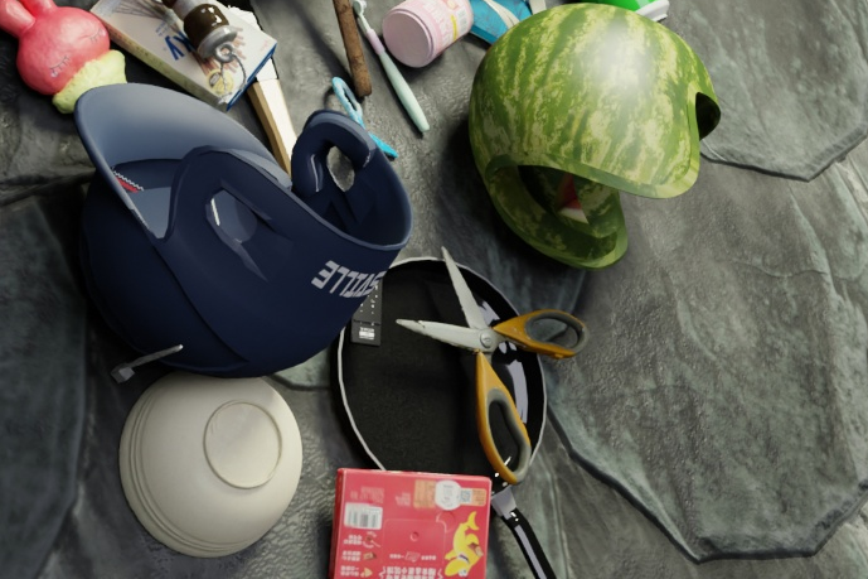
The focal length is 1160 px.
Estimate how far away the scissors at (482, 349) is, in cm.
107.1
